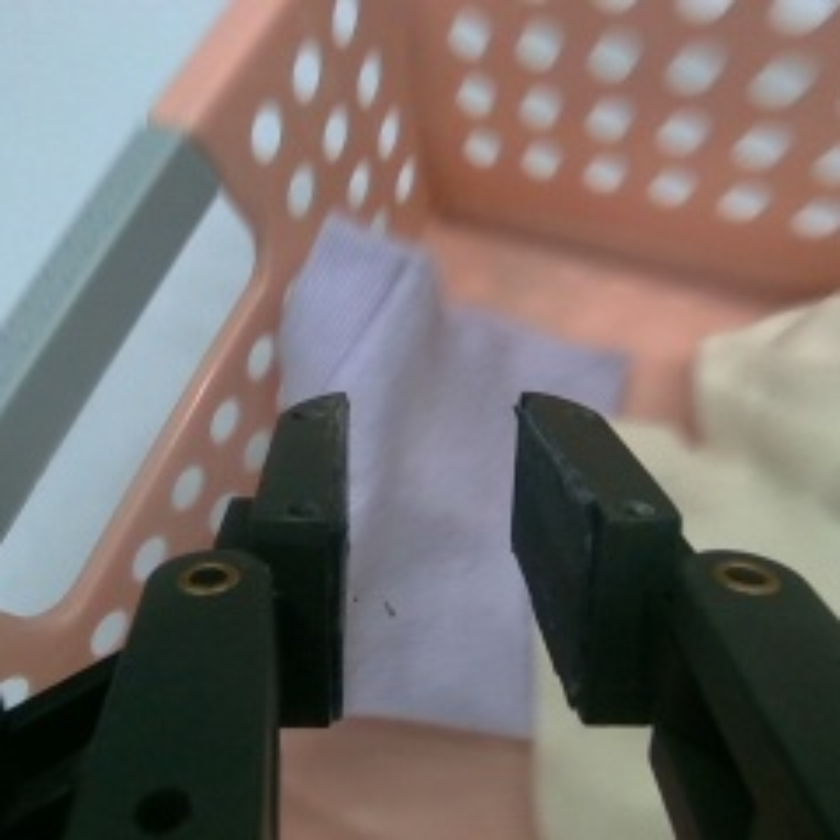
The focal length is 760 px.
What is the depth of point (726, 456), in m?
0.16
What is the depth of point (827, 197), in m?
0.15
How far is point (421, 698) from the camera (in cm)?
15.6
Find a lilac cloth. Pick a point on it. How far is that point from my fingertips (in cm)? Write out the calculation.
Where the fingertips would meet: at (433, 463), depth ≈ 11.2 cm
Lilac cloth: at (432, 365), depth ≈ 17.8 cm
Forward = object depth - fingertip depth = 17.8 - 11.2 = 6.6 cm
Right of the fingertips ≈ 0.5 cm
Down from the fingertips ≈ -1.9 cm
Total distance = sqrt(forward^2 + right^2 + down^2) = sqrt(6.6^2 + 0.5^2 + (-1.9)^2) = 6.9 cm
